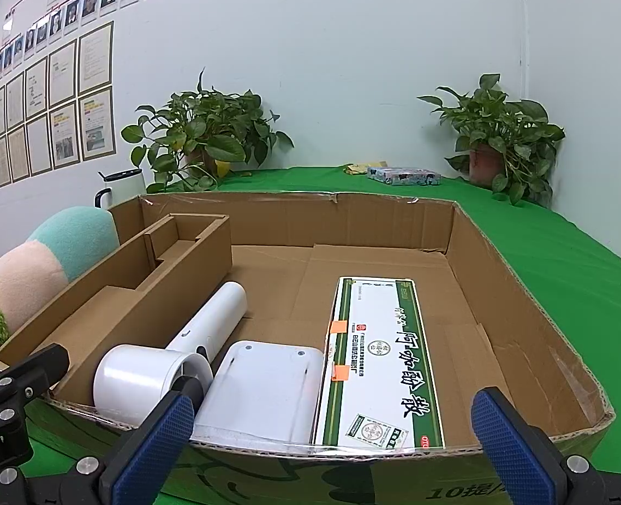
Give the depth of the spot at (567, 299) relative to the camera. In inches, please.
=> The depth is 13.4 inches.
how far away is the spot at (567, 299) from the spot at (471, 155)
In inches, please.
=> My estimate is 30.8 inches.
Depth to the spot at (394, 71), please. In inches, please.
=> 40.7 inches.
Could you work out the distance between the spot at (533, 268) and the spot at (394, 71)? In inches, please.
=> It comes to 35.4 inches.
